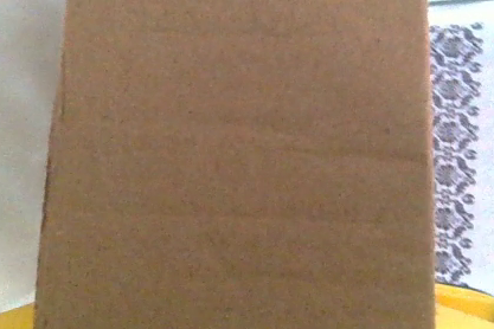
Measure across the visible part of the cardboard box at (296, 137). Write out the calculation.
True size ≈ 4.8 cm
Endpoints: (52, 137), (429, 137)
Apparent size = 429 - 52 = 377 px
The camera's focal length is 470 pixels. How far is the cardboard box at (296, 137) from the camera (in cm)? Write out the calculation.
Distance from the camera = focal length × true size / apparent size = 470 × 4.8 / 377 = 6.0 cm
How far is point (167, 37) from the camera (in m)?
0.06
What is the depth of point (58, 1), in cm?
15.7
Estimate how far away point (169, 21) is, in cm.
6.0
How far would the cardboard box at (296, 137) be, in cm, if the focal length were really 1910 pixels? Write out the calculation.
Distance from the camera = focal length × true size / apparent size = 1910 × 4.8 / 377 = 24.3 cm
